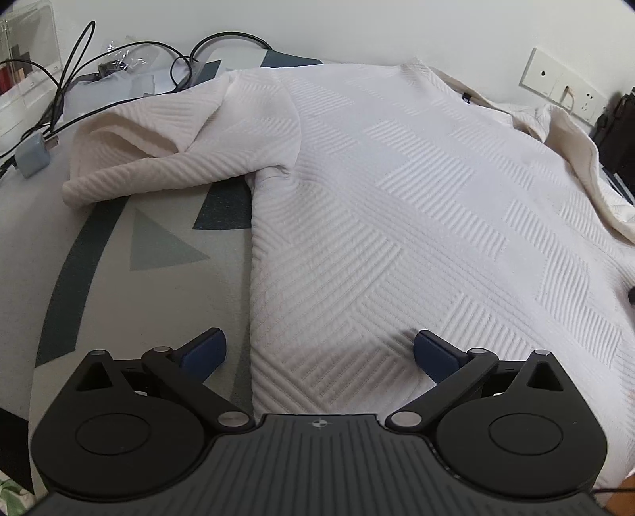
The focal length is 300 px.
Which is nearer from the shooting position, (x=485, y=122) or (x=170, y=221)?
(x=170, y=221)

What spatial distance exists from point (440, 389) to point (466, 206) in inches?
7.11

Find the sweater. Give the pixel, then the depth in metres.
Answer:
[397, 206], 0.200 metres

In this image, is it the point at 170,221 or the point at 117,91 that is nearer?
the point at 170,221

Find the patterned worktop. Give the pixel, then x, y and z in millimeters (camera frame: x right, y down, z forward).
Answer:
(159,254), at (-101, -5, 169)

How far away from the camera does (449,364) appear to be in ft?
0.331

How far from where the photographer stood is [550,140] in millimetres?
351

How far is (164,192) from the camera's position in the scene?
0.201m

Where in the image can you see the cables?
(72,72)

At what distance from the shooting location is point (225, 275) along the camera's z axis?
169 millimetres

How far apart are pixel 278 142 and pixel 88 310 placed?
7.09 inches

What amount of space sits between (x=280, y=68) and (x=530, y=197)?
1.139 feet

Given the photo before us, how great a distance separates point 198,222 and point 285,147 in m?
0.087

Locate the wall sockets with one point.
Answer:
(556, 85)

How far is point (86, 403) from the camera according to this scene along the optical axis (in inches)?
2.06

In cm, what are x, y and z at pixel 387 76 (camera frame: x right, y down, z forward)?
(10.6, -28.4, 37.8)

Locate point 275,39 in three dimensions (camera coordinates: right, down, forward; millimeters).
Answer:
(-70, -361, 377)

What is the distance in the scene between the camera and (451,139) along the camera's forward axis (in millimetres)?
280

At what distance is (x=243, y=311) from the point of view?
15.8 cm

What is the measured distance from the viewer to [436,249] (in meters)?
0.181
